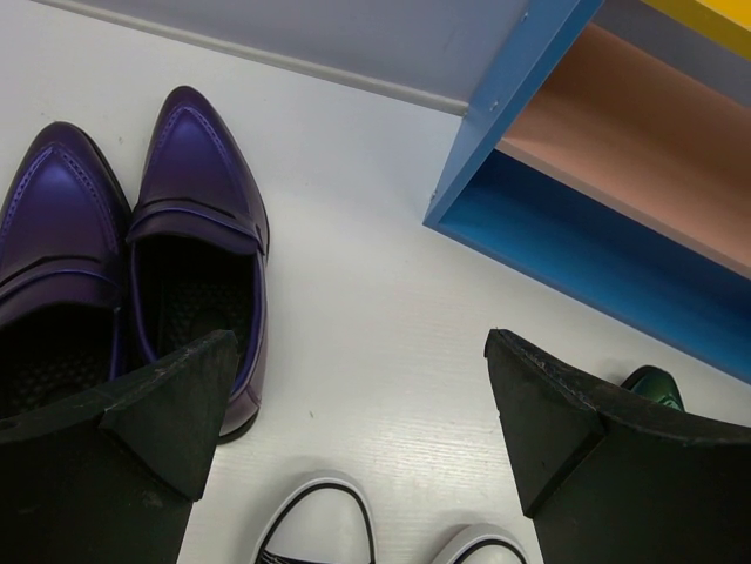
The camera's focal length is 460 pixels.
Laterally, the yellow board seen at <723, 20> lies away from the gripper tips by 18.2 cm right.
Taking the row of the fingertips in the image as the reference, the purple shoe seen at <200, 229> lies above it.
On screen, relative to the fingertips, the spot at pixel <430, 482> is lower.
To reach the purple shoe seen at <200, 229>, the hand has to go left.
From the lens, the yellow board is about 23.2 cm away.
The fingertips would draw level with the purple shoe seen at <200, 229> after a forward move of 14.3 cm.
